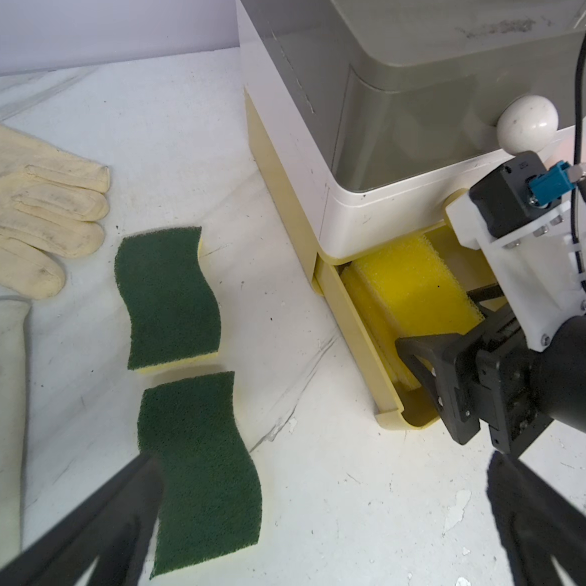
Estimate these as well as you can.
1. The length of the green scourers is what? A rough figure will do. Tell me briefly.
Around 112 mm long.
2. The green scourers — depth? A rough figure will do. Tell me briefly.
Somewhere near 278 mm.
